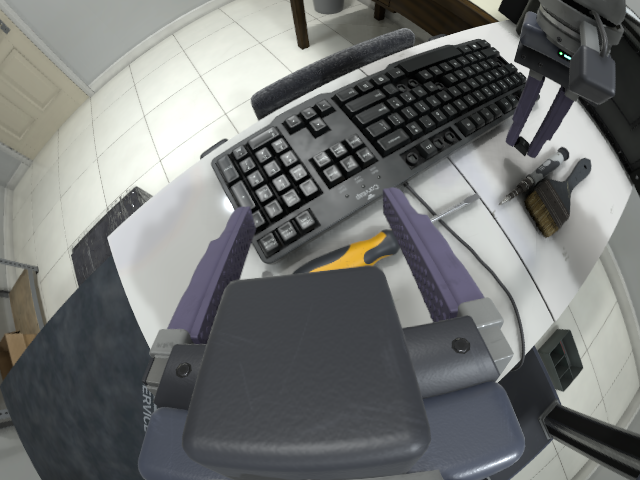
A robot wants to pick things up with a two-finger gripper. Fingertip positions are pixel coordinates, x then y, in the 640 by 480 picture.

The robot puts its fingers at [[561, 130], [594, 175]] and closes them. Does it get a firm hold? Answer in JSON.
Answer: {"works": false, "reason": "off_balance"}

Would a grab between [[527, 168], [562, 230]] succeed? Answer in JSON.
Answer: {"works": true}

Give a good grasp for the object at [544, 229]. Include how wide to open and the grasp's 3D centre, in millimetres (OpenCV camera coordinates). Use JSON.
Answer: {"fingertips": [[536, 156], [573, 209]], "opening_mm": 85, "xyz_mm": [303, -73, 256]}

